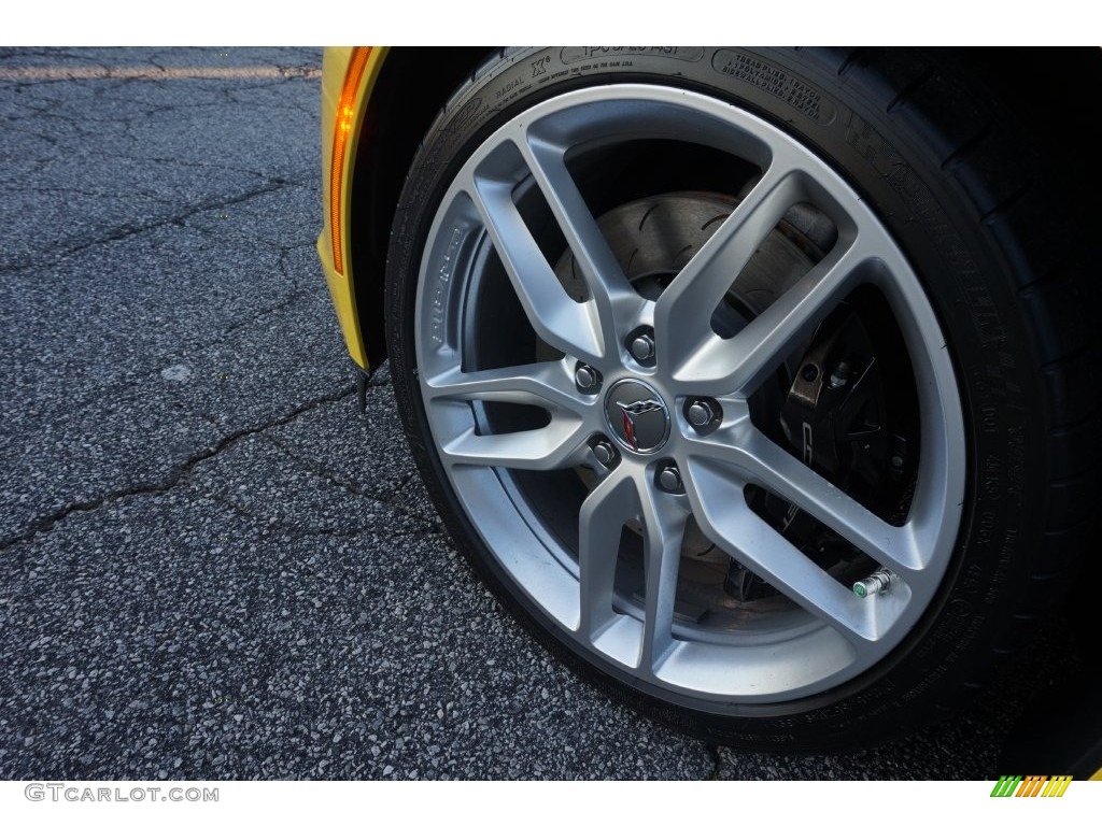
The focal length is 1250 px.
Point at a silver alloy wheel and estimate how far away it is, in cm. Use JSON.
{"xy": [675, 380], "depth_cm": 96.7}
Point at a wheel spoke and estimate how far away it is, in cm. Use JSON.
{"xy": [806, 495], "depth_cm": 93.8}
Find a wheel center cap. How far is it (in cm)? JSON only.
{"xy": [637, 415], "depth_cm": 100.0}
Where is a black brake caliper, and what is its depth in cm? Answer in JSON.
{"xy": [830, 444], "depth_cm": 98.1}
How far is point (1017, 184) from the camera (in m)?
0.811
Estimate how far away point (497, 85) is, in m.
0.973
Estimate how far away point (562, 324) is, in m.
1.029
